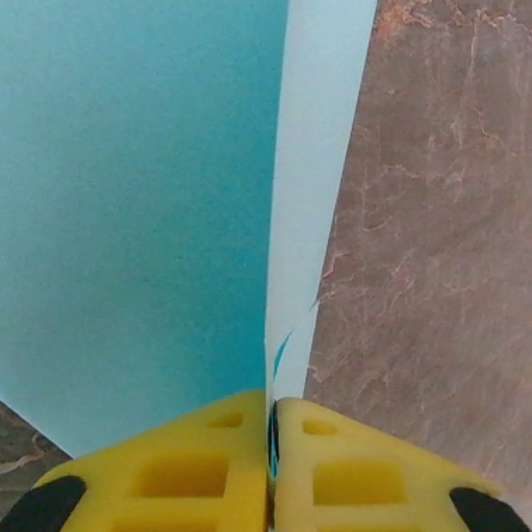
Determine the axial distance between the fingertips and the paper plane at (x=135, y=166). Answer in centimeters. I'd say 2.7 centimeters.
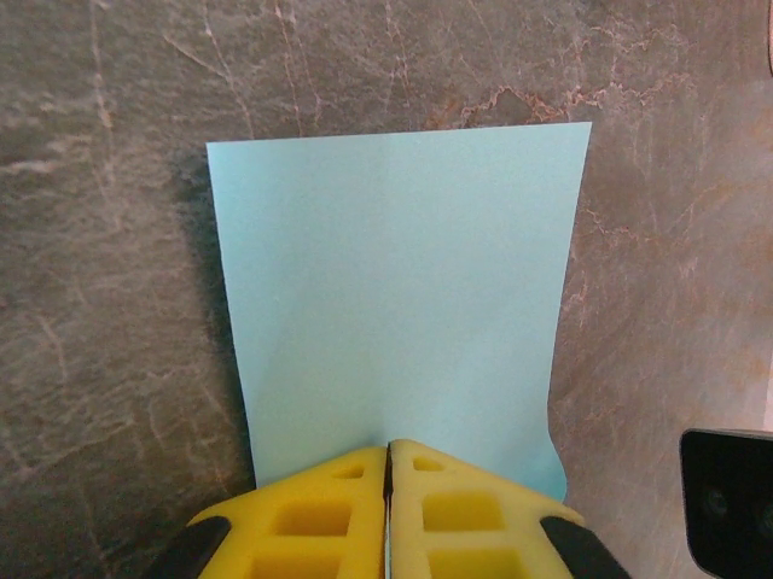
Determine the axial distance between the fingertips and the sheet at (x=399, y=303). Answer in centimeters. I'd say 1.7 centimeters.
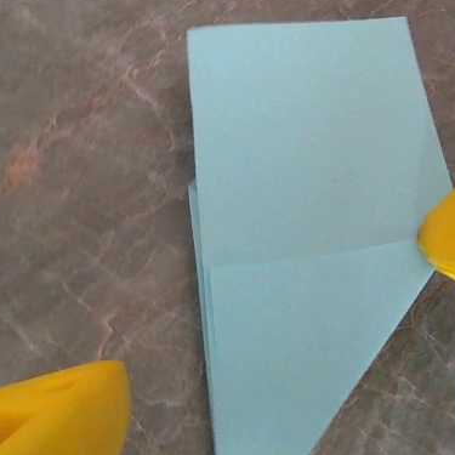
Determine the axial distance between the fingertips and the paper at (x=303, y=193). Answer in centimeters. I'd say 10.3 centimeters.
